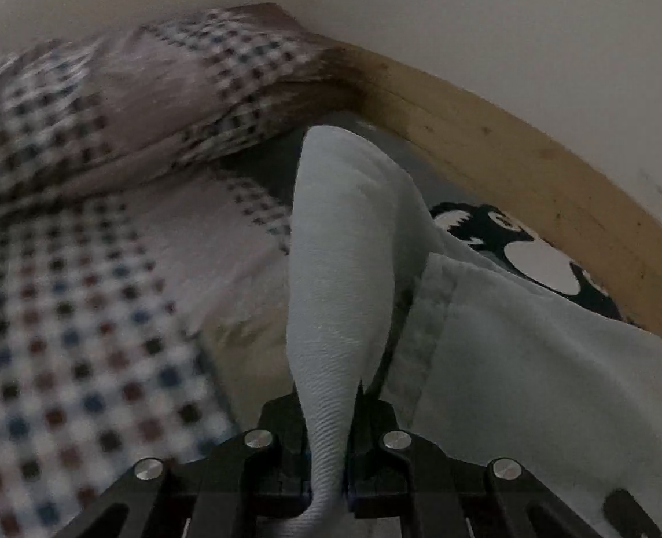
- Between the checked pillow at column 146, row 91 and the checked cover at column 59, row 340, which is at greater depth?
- The checked pillow
